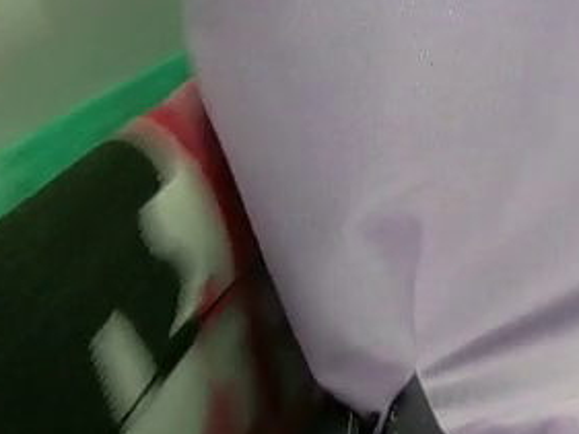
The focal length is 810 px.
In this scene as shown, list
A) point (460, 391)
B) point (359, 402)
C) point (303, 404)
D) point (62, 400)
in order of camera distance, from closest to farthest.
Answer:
point (62, 400), point (359, 402), point (303, 404), point (460, 391)

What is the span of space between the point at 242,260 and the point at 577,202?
0.09 meters

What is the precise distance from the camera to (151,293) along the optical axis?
0.11 meters

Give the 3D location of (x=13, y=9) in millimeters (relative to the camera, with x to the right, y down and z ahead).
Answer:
(-53, -41, 168)

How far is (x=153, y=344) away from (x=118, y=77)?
0.10m

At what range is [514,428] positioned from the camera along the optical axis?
7.19 inches

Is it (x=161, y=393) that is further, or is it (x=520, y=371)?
(x=520, y=371)

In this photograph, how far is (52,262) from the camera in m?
0.10

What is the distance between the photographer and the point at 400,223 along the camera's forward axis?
14.6cm

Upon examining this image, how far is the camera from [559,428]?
0.637 feet

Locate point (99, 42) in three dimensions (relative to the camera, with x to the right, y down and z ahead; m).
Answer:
(-0.040, -0.038, 0.184)

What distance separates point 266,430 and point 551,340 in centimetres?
7.8

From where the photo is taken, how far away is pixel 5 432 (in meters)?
0.09

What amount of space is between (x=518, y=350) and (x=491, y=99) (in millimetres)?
55

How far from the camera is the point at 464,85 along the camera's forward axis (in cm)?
15.5

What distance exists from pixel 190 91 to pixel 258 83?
0.01 metres

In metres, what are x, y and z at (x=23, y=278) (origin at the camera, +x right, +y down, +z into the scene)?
(-0.029, 0.007, 0.092)

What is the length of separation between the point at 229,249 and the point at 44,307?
1.45 inches

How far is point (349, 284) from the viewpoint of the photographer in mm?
131

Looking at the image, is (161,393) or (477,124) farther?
(477,124)

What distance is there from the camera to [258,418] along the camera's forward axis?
128 mm

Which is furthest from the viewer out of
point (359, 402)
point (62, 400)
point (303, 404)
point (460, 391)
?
point (460, 391)

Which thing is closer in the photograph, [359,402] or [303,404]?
[359,402]
